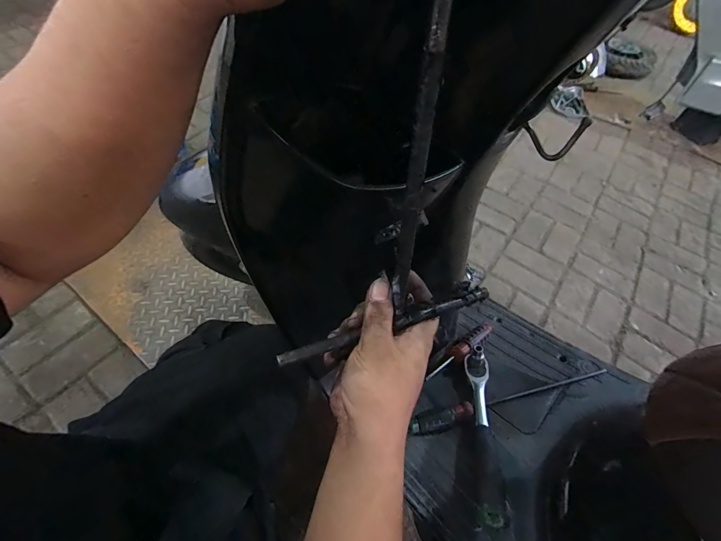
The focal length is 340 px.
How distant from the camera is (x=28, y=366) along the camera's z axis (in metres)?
0.841

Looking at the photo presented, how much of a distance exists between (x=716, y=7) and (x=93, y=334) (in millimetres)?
2410

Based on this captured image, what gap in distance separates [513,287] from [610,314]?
31.2 centimetres

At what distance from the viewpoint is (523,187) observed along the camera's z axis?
4.670 ft

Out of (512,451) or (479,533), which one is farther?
(512,451)

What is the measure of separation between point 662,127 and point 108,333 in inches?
102.07

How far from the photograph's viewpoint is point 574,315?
1038 mm

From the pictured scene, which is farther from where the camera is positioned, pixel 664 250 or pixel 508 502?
pixel 664 250

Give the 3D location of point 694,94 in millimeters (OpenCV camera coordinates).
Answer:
(1494, -789, 1520)

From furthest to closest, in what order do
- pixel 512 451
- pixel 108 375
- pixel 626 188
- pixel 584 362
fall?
pixel 626 188 > pixel 108 375 > pixel 584 362 > pixel 512 451

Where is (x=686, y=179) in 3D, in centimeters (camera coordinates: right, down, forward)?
(147.3, -41.2, 153.3)

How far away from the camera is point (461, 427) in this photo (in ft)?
1.726

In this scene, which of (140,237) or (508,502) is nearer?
(508,502)

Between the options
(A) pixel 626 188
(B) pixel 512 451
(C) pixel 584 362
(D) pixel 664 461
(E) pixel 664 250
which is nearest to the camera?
(D) pixel 664 461

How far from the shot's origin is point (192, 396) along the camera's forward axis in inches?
18.82

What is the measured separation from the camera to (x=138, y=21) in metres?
0.142

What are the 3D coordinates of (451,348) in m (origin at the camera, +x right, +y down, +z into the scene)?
(0.166, 0.141, 0.617)

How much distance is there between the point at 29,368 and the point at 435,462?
0.990 meters

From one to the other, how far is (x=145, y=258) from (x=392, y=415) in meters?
1.070

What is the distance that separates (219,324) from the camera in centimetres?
64.4

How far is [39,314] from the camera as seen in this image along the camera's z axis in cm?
90.9

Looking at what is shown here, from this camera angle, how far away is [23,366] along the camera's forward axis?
0.838 metres
